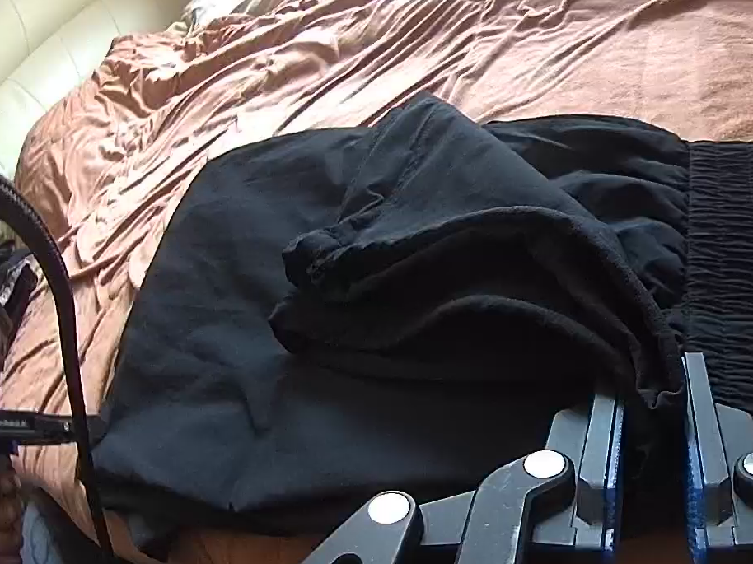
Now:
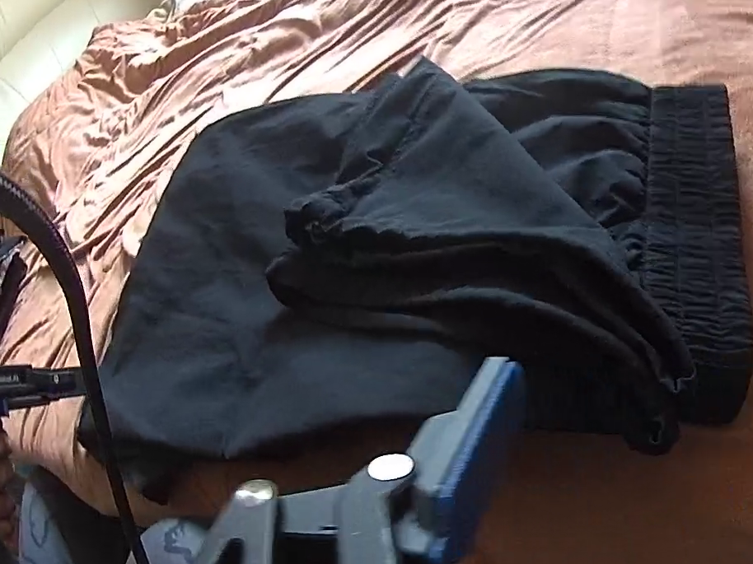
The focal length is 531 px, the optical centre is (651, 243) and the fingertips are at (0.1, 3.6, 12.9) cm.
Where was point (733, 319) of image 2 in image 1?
out of view
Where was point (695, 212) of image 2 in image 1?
[741, 297]
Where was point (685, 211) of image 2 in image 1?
[730, 296]
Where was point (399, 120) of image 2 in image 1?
[401, 151]
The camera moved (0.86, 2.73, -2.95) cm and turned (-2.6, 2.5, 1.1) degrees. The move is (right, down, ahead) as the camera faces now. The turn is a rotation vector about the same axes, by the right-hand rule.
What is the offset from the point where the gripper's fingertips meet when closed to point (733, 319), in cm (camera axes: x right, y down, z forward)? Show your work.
Same point in image 1: out of view, so can't triangulate
Depth by eye ≈ 21.3 cm
Right of the camera = (x − centre x) × depth ÷ focal length = (733 − 651) × 21.3 ÷ 531 = 3.3 cm
Down from the camera = (y − centre y) × depth ÷ focal length = (319 − 243) × 21.3 ÷ 531 = 3.0 cm
Offset = (right, down, depth) − fingertips = (3.3, 3.0, 21.3) − (0.1, 3.6, 12.9) = (3.2, -0.6, 8.4) cm
Is that point where the fingertips would close? no
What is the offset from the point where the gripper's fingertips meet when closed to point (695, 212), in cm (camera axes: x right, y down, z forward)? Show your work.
Same point in image 1: (741, 297)
Lens distortion: small
Corrected for the turn = (741, 297) rotated by (2.6, -2.5, -1.1) degrees = (718, 271)
Parallax in y = 271 − 212 = 59 px
Pixels from centre = 271 − 243 = 28 px
Depth = (focal length × move down − pixels from centre × move ahead) ÷ parallax = (531 × 2.73 − 28 × (-2.95)) ÷ 59 = (1449.63 − (-82.6)) ÷ 59 = 1532.23 ÷ 59 = 26.0 cm
Right of the camera = (x − centre x) × depth ÷ focal length = (695 − 651) × 26.0 ÷ 531 = 2.2 cm
Down from the camera = (y − centre y) × depth ÷ focal length = (212 − 243) × 26.0 ÷ 531 = -1.5 cm
Offset = (right, down, depth) − fingertips = (2.2, -1.5, 26.0) − (0.1, 3.6, 12.9) = (2.1, -5.1, 13.1) cm
Is that point where the fingertips would close? no
